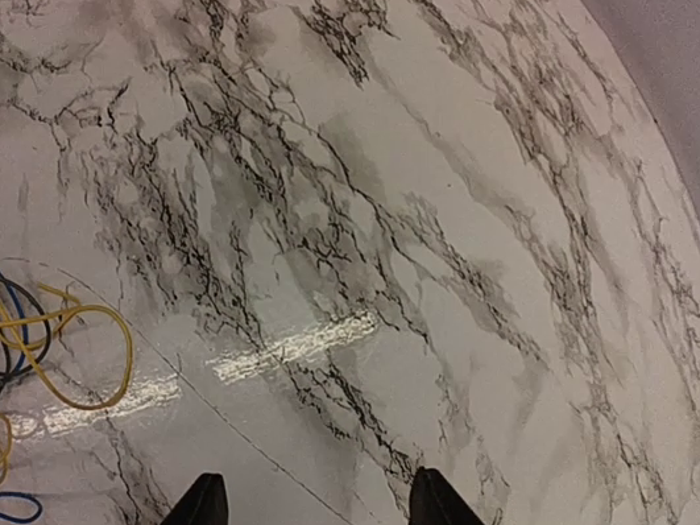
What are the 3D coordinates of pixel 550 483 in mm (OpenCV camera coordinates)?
(119, 128, 228)

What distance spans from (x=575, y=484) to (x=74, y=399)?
27.8 cm

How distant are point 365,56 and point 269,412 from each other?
0.701ft

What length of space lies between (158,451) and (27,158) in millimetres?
156

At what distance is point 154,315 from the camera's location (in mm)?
187

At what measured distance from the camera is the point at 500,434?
0.225m

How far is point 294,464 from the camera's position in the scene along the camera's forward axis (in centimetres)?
18.9

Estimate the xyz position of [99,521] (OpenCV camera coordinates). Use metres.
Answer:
(-0.106, 0.113, 0.153)

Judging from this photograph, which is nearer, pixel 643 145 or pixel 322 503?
pixel 322 503

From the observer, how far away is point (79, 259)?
0.595ft

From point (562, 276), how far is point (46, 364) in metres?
0.289

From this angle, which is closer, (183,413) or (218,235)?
(183,413)

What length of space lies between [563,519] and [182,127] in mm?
311

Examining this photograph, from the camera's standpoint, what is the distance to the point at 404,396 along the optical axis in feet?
0.702

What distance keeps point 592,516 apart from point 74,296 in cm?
32.1

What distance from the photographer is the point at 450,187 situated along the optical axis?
257 mm

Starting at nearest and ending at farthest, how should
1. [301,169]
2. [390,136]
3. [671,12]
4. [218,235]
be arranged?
[218,235] → [301,169] → [390,136] → [671,12]

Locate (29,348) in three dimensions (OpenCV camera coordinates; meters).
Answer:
(-0.139, 0.038, 0.162)

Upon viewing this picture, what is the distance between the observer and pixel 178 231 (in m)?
0.200

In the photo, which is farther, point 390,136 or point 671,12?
point 671,12

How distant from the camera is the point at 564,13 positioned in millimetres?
370

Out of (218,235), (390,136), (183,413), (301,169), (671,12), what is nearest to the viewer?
(183,413)

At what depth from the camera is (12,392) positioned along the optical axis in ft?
0.509
